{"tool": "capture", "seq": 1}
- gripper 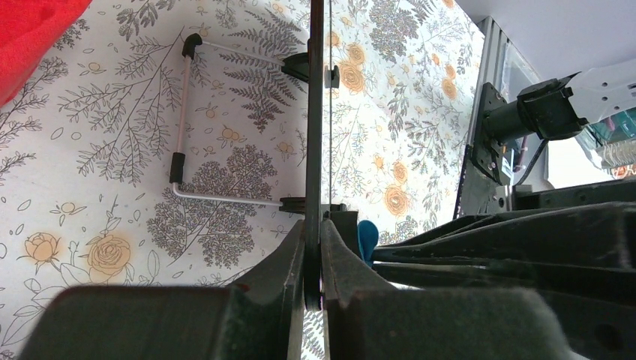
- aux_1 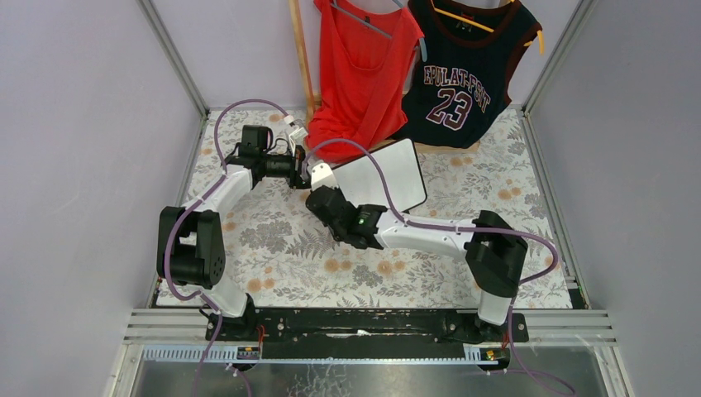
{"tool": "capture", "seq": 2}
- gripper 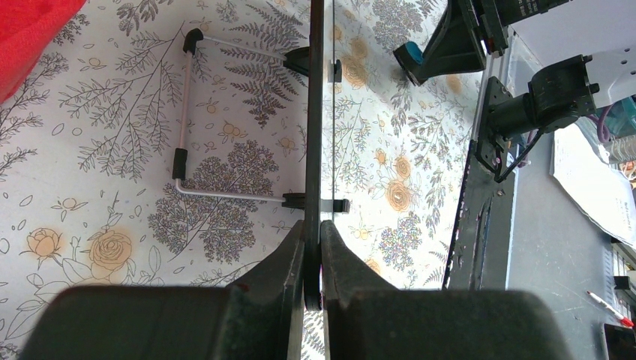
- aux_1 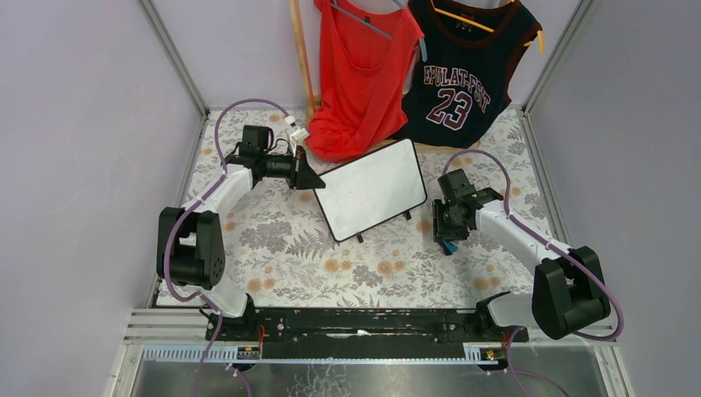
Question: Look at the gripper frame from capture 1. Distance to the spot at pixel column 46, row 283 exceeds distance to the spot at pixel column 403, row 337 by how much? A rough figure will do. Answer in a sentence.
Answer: It's 18 cm farther away.

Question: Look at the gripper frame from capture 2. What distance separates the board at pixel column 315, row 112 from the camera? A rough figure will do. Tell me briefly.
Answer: Looks like 12 cm.

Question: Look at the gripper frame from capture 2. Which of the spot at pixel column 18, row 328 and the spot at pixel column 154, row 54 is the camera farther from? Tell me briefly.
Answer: Farther: the spot at pixel column 154, row 54

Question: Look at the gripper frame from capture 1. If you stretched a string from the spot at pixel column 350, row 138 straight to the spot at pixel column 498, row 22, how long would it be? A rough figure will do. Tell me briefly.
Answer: ~57 cm

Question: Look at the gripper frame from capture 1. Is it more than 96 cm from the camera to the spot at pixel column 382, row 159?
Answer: no

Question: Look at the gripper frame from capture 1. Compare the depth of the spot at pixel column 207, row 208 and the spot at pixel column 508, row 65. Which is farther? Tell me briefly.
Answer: The spot at pixel column 508, row 65, I'd say.

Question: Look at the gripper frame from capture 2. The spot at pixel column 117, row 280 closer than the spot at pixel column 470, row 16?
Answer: yes

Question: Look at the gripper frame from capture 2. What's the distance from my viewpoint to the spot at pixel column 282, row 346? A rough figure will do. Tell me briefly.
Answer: 5 cm or so.

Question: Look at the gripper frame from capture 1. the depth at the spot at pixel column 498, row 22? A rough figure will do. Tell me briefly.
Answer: 71 cm, roughly.

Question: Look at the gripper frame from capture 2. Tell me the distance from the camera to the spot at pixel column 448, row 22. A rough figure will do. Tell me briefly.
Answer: Approximately 33 cm.

